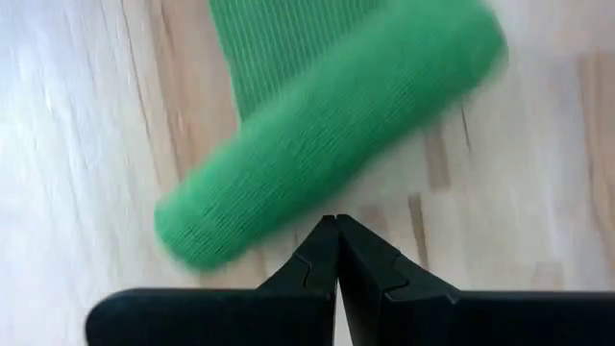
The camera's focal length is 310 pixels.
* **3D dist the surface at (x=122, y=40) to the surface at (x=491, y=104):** 160 millimeters
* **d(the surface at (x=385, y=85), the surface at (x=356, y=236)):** 55 millimeters
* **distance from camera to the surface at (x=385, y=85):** 107 millimeters
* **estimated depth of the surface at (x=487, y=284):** 140 millimeters
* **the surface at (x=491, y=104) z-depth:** 134 millimeters
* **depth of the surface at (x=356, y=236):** 85 millimeters
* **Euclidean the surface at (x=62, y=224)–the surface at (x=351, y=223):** 126 millimeters
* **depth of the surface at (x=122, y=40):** 131 millimeters
